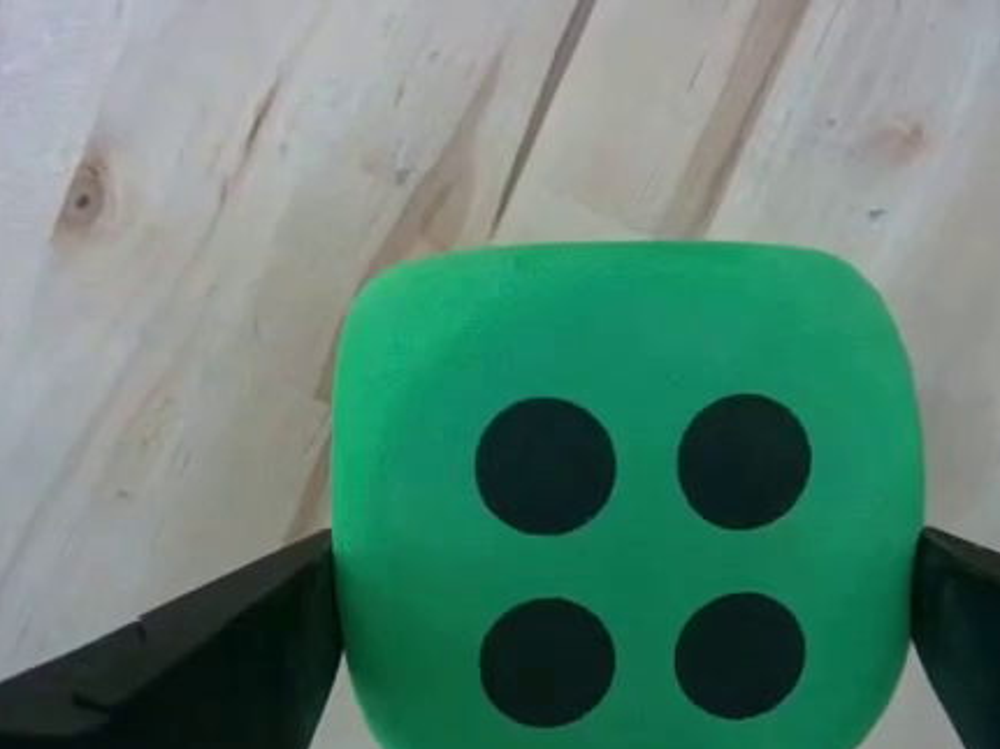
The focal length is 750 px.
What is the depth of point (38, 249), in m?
0.160
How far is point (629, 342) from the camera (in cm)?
9.0
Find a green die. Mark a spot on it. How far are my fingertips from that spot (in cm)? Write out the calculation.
Where the fingertips would meet: at (631, 555), depth ~ 11.0 cm
Green die: at (629, 425), depth ~ 9.1 cm
Forward = object depth - fingertip depth = 9.1 - 11.0 = -1.9 cm
Right of the fingertips ~ -0.2 cm
Down from the fingertips ~ -1.9 cm
Distance = sqrt(forward**2 + right**2 + down**2) = sqrt((-1.9)**2 + (-0.2)**2 + (-1.9)**2) = 2.7 cm
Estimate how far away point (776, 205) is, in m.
0.169
